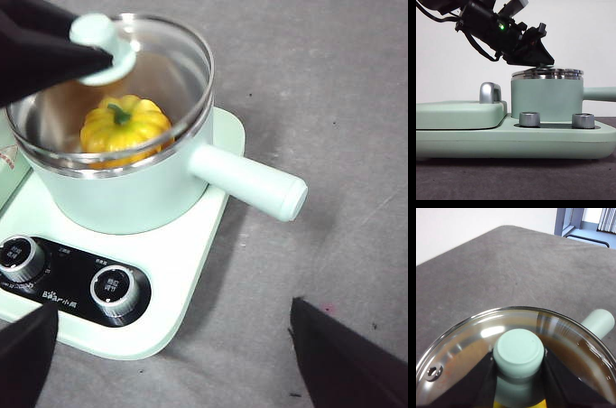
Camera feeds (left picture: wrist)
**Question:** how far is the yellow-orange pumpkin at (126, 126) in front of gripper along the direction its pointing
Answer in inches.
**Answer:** The axial distance from the jaws to the yellow-orange pumpkin at (126, 126) is 9.4 in.

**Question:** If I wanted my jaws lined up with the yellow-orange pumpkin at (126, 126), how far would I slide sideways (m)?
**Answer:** With respect to the gripper tips, the lateral displacement of the yellow-orange pumpkin at (126, 126) is 0.040 m to the left.

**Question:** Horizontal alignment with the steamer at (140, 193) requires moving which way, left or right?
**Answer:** In this image, the steamer at (140, 193) sits on the gripper's left.

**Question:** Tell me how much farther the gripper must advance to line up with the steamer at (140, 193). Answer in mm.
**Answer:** In the pointing direction, the distance still to close between the jaws and the steamer at (140, 193) is 178 mm.

